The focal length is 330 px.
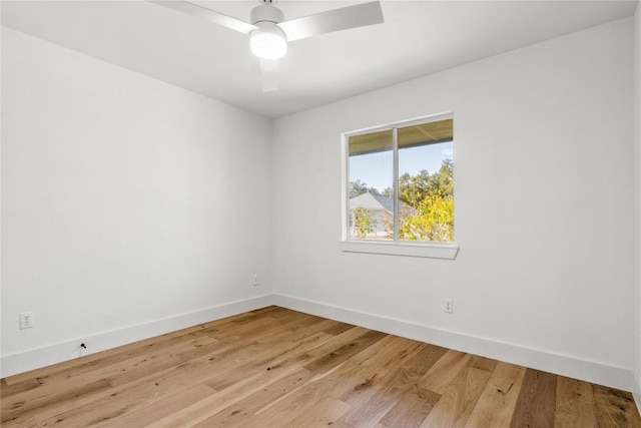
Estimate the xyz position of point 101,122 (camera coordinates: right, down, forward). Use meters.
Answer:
(-1.83, -0.76, 2.76)

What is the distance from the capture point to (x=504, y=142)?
8.47 feet

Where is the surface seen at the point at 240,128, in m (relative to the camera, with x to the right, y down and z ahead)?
(-0.95, -1.02, 3.94)

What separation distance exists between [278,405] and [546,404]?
1592 mm

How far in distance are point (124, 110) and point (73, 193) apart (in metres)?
0.84

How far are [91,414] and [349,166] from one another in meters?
2.96

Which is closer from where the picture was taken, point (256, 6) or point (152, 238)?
point (256, 6)

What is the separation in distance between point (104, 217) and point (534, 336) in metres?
3.53

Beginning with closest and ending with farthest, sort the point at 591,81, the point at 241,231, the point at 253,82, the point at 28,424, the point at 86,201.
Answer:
the point at 28,424, the point at 591,81, the point at 86,201, the point at 253,82, the point at 241,231

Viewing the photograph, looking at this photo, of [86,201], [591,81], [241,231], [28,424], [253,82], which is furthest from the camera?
[241,231]

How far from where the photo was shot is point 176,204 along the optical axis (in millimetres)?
3305

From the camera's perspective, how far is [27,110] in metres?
2.39

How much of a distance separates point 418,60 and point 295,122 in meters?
1.76

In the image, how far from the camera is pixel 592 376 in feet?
7.25

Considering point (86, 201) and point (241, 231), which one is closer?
point (86, 201)

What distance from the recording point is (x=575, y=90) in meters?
2.31

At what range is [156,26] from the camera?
2238mm

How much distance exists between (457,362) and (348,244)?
4.95 feet

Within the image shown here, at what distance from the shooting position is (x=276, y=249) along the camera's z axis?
4.26 metres

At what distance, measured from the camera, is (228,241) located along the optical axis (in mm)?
3791

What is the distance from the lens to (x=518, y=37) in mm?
2363

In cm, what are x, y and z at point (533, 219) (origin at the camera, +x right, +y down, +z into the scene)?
(159, 4, 246)

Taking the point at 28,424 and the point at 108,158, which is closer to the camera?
the point at 28,424
